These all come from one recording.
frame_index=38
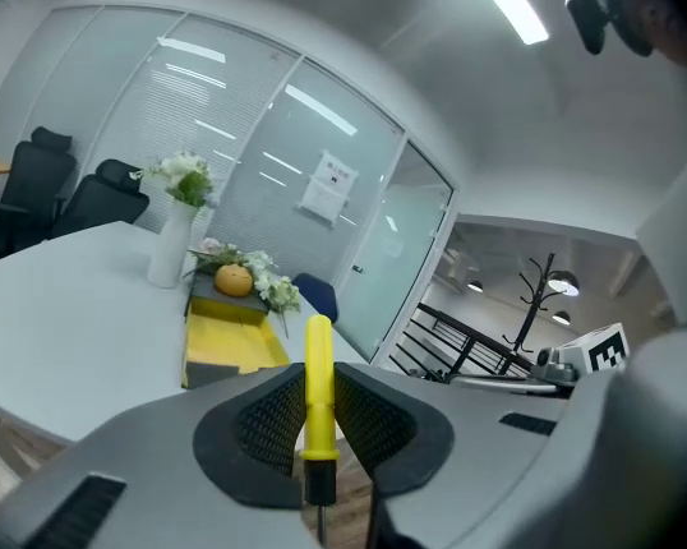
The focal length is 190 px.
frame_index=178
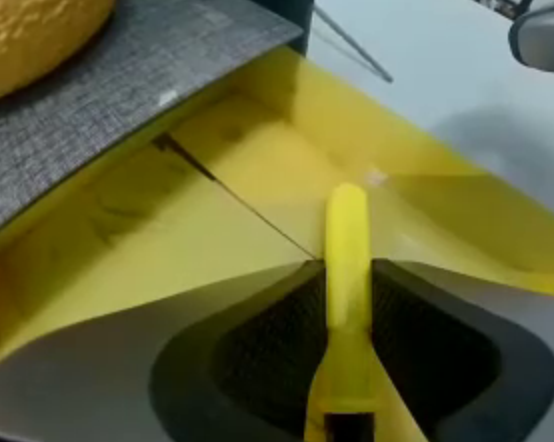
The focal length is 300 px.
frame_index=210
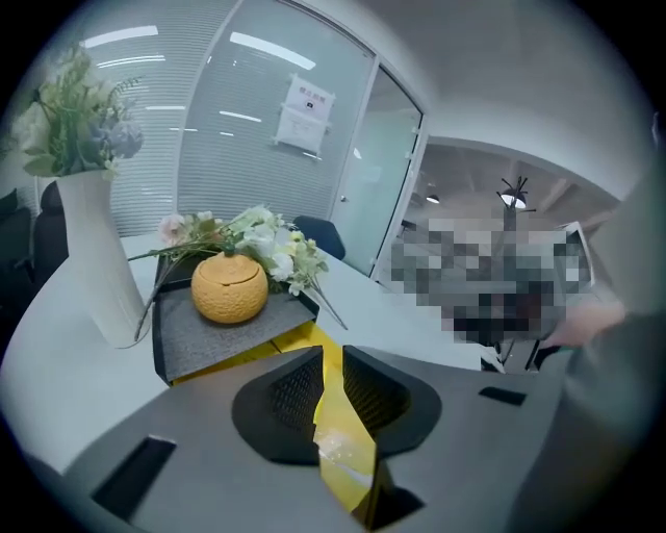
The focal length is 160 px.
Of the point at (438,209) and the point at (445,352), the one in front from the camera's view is the point at (445,352).
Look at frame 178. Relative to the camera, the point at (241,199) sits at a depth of 0.138 meters.
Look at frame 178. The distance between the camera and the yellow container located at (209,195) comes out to 0.138 meters.
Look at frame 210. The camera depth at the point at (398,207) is 1.731 meters.
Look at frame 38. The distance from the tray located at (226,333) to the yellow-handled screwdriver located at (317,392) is 0.383 meters.
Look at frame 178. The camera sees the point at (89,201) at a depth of 0.132 meters.
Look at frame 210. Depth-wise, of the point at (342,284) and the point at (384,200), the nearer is the point at (342,284).
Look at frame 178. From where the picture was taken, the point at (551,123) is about 0.171 meters away.
